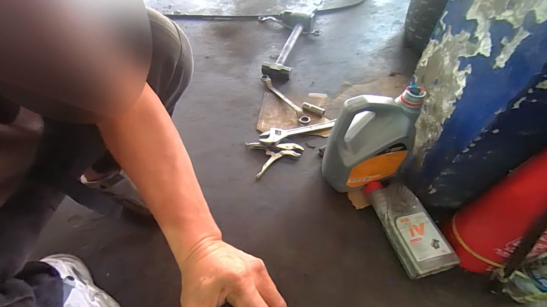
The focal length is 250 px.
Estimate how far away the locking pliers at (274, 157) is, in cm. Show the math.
Edge pixels: (246, 146), (302, 146)
Physical span across the line of sight ≈ 17.3 cm
Span in the image = 302 - 246 = 56 px
Distance from the camera = focal length · physical span / span in the image = 250 · 17.3 / 56 = 77.2 cm
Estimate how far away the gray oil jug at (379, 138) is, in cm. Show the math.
Edge pixels: (423, 88), (333, 188)
Physical span across the line of sight ≈ 32.4 cm
Span in the image = √((423 - 333)² + (188 - 88)²) = 135 px
Distance from the camera = focal length · physical span / span in the image = 250 · 32.4 / 135 = 60.0 cm
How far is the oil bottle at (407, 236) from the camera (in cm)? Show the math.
Edge pixels: (388, 185), (438, 273)
Physical span across the line of sight ≈ 24.1 cm
Span in the image = √((438 - 388)² + (273 - 185)²) = 101 px
Distance from the camera = focal length · physical span / span in the image = 250 · 24.1 / 101 = 59.7 cm
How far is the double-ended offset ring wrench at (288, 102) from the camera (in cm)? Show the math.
Edge pixels: (261, 75), (308, 123)
Physical span across the line of sight ≈ 24.4 cm
Span in the image = √((308 - 261)² + (123 - 75)²) = 67 px
Distance from the camera = focal length · physical span / span in the image = 250 · 24.4 / 67 = 91.0 cm
